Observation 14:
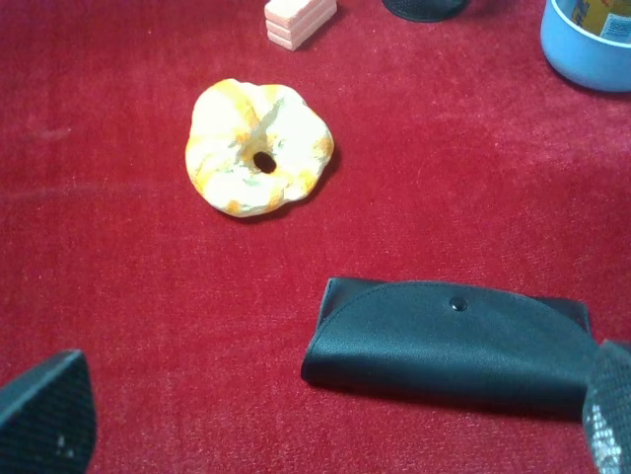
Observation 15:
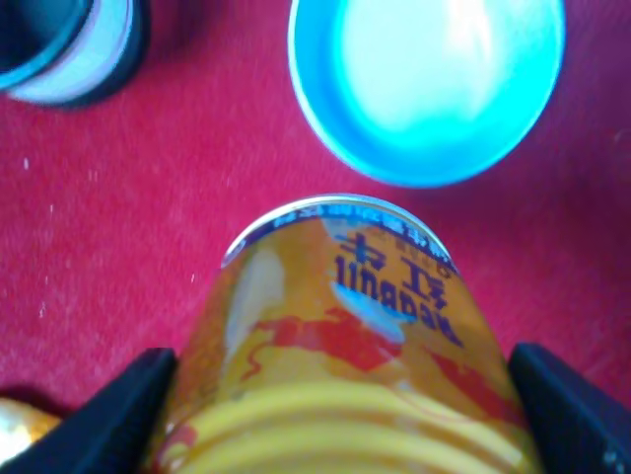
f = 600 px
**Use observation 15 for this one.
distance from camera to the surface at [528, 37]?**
Estimated at 10 inches.

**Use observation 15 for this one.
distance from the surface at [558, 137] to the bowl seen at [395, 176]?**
Approximately 4 inches.

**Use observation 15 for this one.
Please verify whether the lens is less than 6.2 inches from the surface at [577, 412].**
Yes

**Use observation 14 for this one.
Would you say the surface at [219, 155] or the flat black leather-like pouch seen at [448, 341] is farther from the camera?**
That would be the surface at [219, 155].

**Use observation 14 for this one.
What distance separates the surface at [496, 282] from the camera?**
The surface at [496, 282] sits about 15 inches away.

